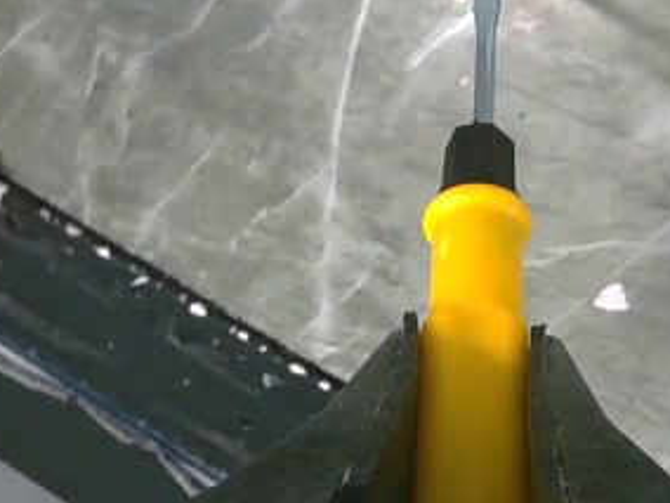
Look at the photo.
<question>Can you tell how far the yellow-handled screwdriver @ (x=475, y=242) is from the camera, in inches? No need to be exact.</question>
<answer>It's about 6 in away.</answer>
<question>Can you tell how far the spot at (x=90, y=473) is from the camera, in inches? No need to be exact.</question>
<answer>It's about 14 in away.</answer>
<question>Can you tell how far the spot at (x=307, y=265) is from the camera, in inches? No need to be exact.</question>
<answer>It's about 11 in away.</answer>
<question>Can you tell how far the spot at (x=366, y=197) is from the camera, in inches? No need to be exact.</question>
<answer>It's about 10 in away.</answer>
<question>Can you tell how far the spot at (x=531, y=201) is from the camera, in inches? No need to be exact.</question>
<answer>It's about 9 in away.</answer>
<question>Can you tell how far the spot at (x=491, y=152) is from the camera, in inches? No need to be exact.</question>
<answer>It's about 6 in away.</answer>
